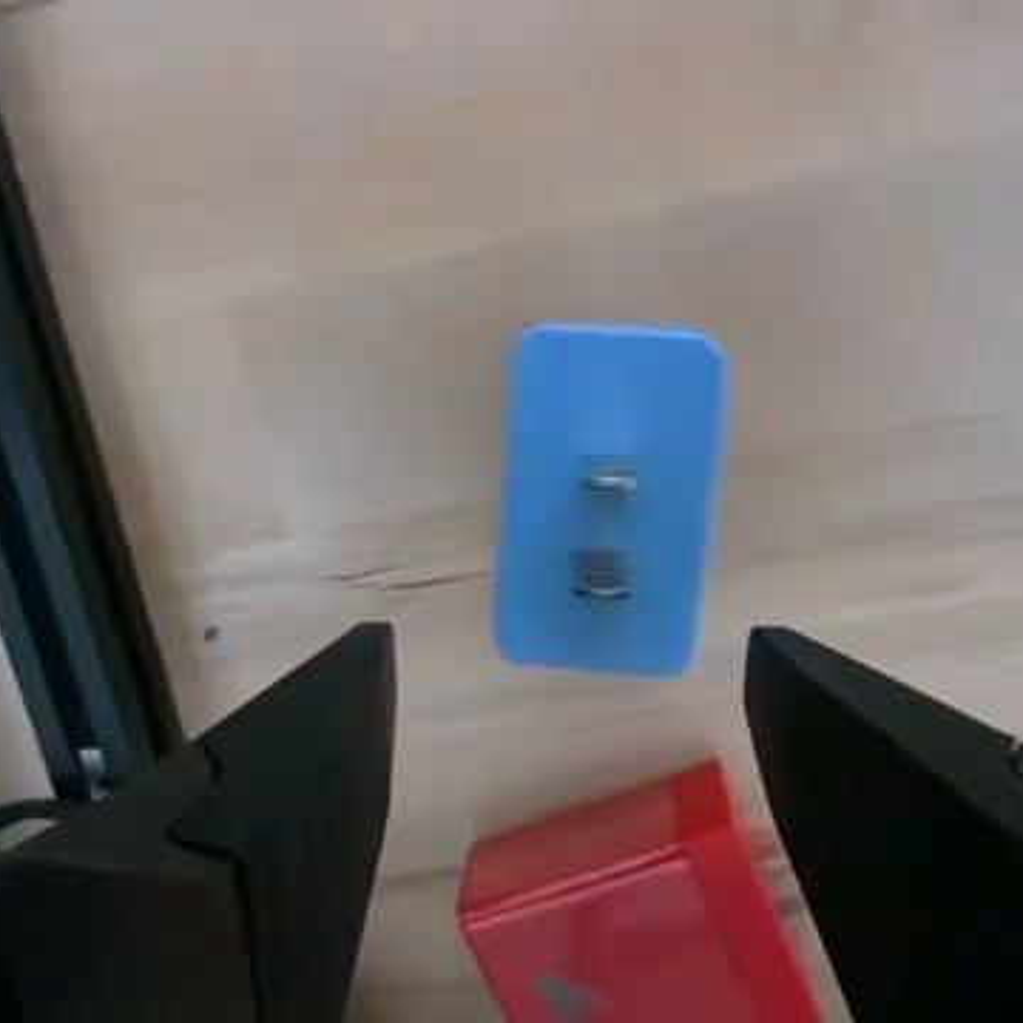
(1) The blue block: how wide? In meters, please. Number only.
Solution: 0.028
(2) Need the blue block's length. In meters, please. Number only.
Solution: 0.048
